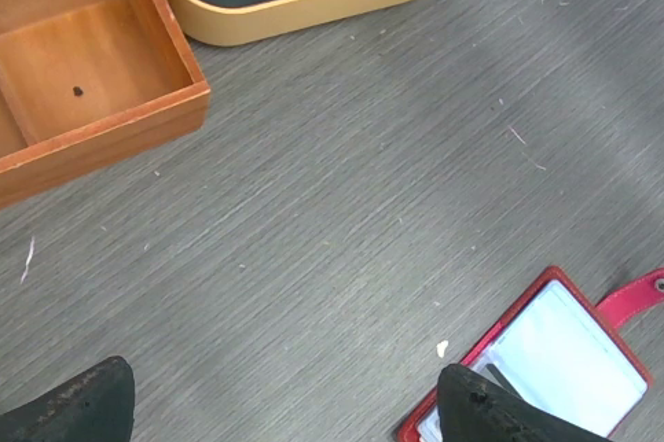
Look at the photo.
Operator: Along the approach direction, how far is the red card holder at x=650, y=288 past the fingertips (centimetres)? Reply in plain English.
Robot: For the fingertips to be even with the red card holder at x=650, y=288, the arm must advance 16.6 cm.
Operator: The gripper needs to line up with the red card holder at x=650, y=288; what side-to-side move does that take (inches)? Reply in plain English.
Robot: In the left-right direction, the red card holder at x=650, y=288 is displaced from the claw by 9.2 in to the right.
